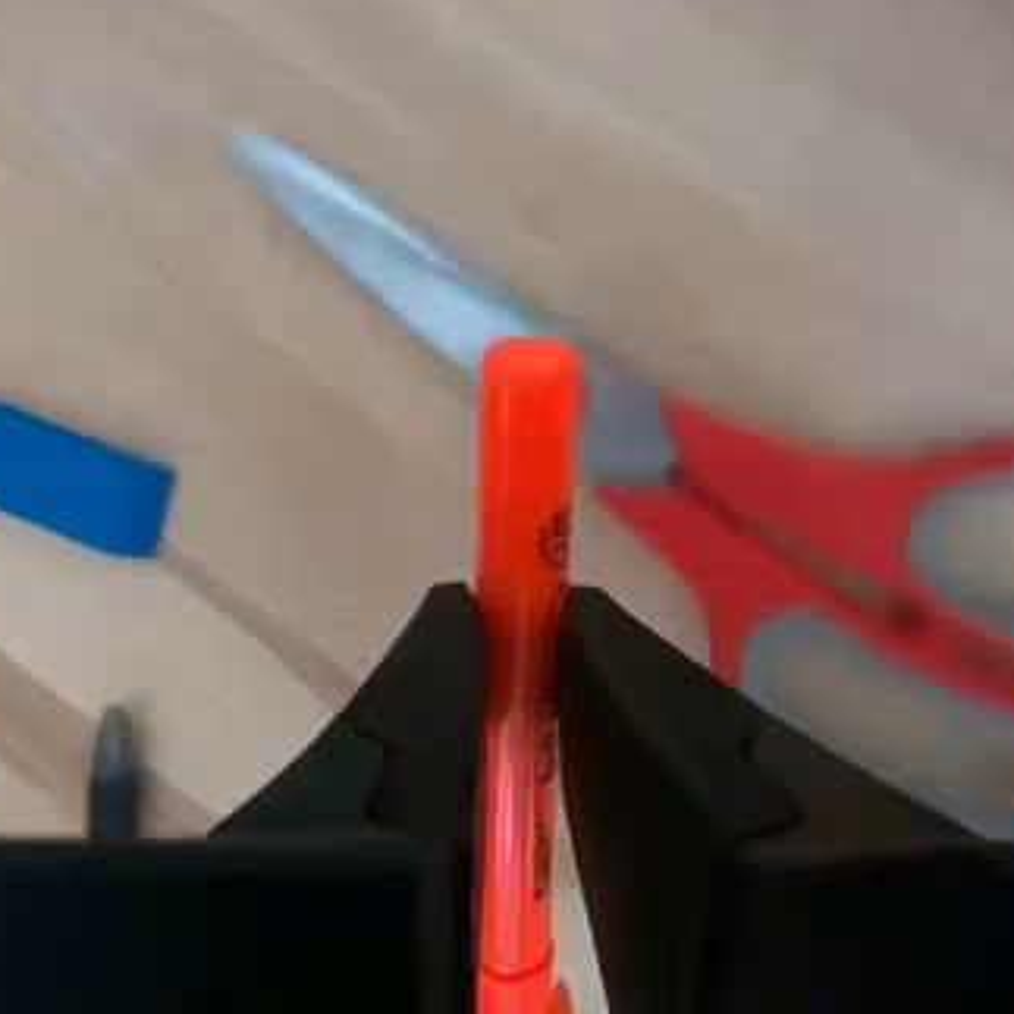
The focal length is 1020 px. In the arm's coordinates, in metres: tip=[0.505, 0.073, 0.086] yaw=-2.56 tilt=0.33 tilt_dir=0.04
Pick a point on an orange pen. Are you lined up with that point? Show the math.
Orange pen: pixel (528, 403)
Where the gripper would land: (596, 475)
Offset right in the picture ≈ 0.003 m
Offset up in the picture ≈ 0.025 m
Picture right, in the arm's axes = (cos(yaw), sin(yaw)) = (cos(-2.56), sin(-2.56)) = (-0.836, -0.549)
Picture up, in the arm's axes = (-sin(yaw), cos(yaw)) = (0.549, -0.836)
Move = offset right * picture right + offset up * picture up = 0.003 * (-0.836, -0.549) + 0.025 * (0.549, -0.836) = (0.011, -0.023) m
Goal = tip + move = (0.505, 0.073) + (0.011, -0.023) = (0.516, 0.050) m
Distance to move = sqrt(0.011^2 + (-0.023)^2) = 0.025 m
Lined up (within 0.02 m)? 0.025 >= 0.02, so no
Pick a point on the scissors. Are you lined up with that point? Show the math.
Scissors: pixel (795, 525)
Where the gripper would land: (596, 475)
Offset right in the picture ≈ 0.035 m
Offset up in the picture ≈ -0.006 m
Picture right, in the arm's axes = (cos(yaw), sin(yaw)) = (cos(-2.56), sin(-2.56)) = (-0.836, -0.549)
Picture up, in the arm's axes = (-sin(yaw), cos(yaw)) = (0.549, -0.836)
Move = offset right * picture right + offset up * picture up = 0.035 * (-0.836, -0.549) + (-0.006) * (0.549, -0.836) = (-0.033, -0.014) m
Goal = tip + move = (0.505, 0.073) + (-0.033, -0.014) = (0.472, 0.059) m
Distance to move = sqrt((-0.033)^2 + (-0.014)^2) = 0.036 m
Lined up (within 0.02 m)? 0.036 >= 0.02, so no
